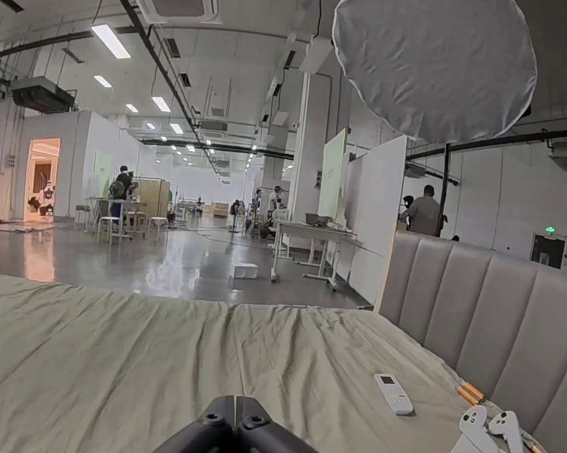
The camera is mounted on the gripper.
Prompt: Which is closer: point (378, 179), point (174, 142)?
Response: Looks like point (378, 179).

Prompt: Which is closer: point (270, 159), point (392, 234)?
Response: Looks like point (392, 234).

Prompt: If I'm looking through this camera, how far away is point (49, 212)? Give it in feet.
Response: Looks like 18.8 feet.

Prompt: Quick one: depth of point (305, 129)? Give it in feet.
Response: 20.0 feet or so.

Prompt: How far does the camera sit from point (348, 110)? Give it in feet.
Response: About 20.5 feet.

Prompt: how far between point (348, 110) and point (174, 142)
Give it in feet.
Response: Estimated: 14.2 feet.

